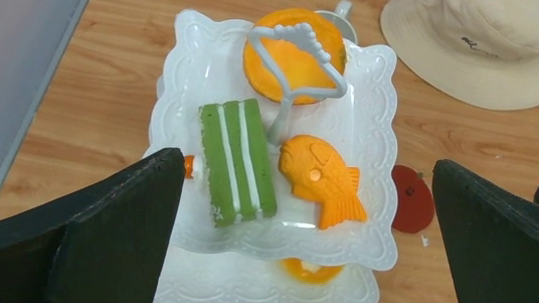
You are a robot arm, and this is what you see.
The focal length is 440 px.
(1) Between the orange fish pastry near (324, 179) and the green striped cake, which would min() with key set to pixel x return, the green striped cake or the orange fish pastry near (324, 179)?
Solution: the green striped cake
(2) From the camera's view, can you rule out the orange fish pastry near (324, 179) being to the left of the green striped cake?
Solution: yes
